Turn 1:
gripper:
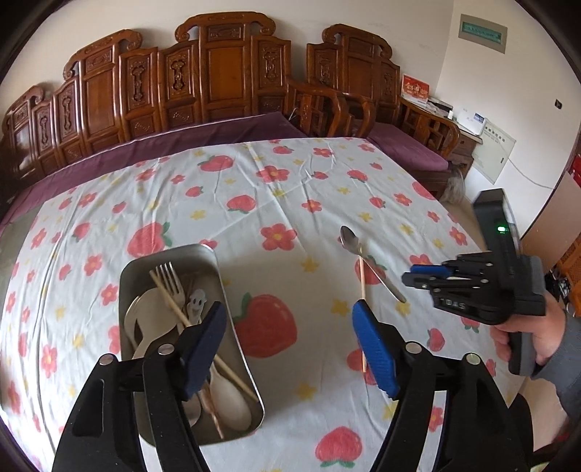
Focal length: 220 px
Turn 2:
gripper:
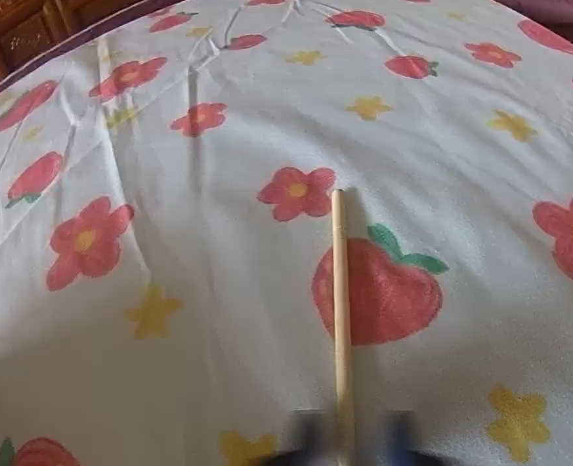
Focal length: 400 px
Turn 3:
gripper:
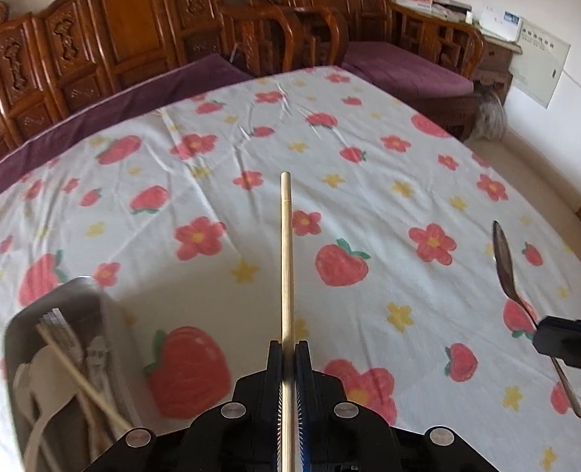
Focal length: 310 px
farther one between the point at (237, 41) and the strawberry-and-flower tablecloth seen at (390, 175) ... the point at (237, 41)
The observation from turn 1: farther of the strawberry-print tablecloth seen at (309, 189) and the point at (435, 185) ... the point at (435, 185)
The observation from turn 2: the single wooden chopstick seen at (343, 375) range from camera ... 12.8 centimeters
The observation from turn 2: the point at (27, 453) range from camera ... 12.6 centimeters
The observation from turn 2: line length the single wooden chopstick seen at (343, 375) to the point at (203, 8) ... 41.9 centimeters
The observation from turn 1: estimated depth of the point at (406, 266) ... 32.1 centimeters
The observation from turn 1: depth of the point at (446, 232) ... 39.3 centimeters
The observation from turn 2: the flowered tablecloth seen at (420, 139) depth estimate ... 20.2 centimeters
